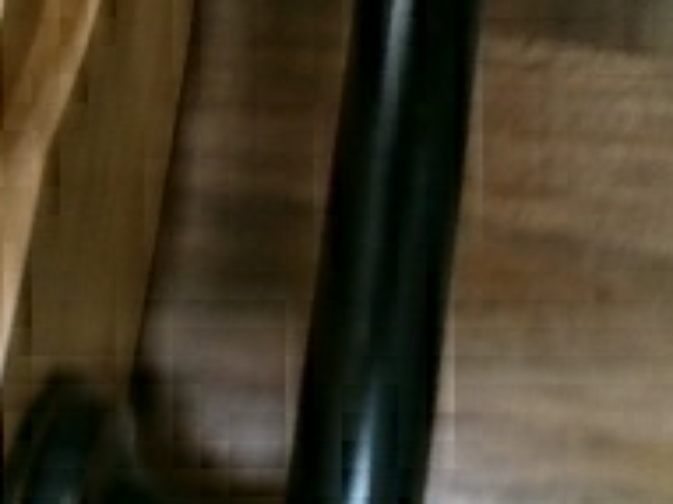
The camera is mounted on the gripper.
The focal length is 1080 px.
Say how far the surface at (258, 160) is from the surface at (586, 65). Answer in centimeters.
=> Roughly 7.7cm in a straight line.
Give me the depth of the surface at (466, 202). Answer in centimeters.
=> 23.9cm.
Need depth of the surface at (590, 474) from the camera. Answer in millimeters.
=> The surface at (590, 474) sits about 228mm away.
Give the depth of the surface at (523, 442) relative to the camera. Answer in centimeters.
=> 22.9cm, roughly.
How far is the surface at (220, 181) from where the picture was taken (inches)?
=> Depth: 9.5in.
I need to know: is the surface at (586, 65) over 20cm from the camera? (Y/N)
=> Y.
